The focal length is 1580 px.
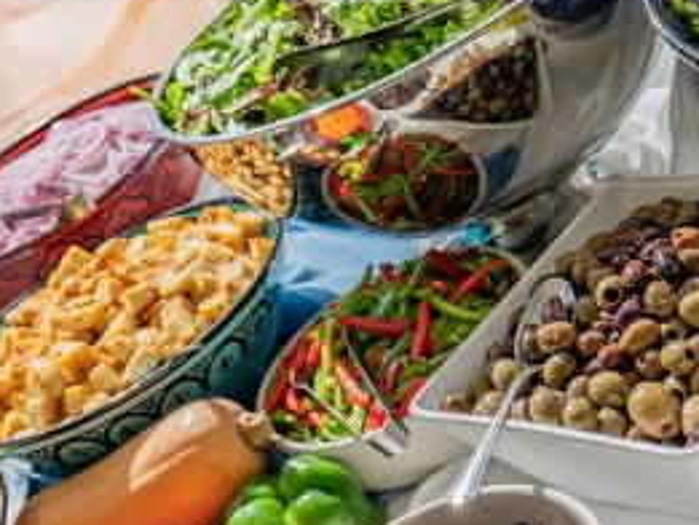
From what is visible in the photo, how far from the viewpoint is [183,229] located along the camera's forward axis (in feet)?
5.75

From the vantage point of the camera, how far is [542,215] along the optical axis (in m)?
1.54

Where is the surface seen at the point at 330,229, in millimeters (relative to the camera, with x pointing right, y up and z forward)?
(-18, 32, 1526)

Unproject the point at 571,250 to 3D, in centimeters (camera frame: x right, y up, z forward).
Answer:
(19, 1, 137)

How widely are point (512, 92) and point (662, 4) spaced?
142 mm

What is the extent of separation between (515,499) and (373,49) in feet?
1.31

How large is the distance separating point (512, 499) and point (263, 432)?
330mm

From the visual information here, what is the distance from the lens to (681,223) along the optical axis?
1296mm

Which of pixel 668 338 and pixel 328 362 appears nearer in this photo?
pixel 668 338

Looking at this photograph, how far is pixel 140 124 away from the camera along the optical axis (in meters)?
2.02

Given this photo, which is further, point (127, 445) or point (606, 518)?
point (127, 445)

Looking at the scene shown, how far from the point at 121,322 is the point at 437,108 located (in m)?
0.45

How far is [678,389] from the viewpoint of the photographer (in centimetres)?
116

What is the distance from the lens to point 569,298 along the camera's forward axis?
1.28m

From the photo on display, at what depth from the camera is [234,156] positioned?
1421 mm

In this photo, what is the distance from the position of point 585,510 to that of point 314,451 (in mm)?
328

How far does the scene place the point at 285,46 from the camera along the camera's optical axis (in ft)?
4.80

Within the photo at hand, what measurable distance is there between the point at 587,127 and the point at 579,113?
0.03 m

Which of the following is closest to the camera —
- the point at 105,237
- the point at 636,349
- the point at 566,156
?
the point at 636,349

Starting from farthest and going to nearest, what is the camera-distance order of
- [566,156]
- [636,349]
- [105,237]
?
1. [105,237]
2. [566,156]
3. [636,349]

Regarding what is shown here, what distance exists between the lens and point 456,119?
1.35m

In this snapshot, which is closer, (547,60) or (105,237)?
(547,60)

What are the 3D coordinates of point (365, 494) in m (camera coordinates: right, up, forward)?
(0.01, -0.21, 1.40)
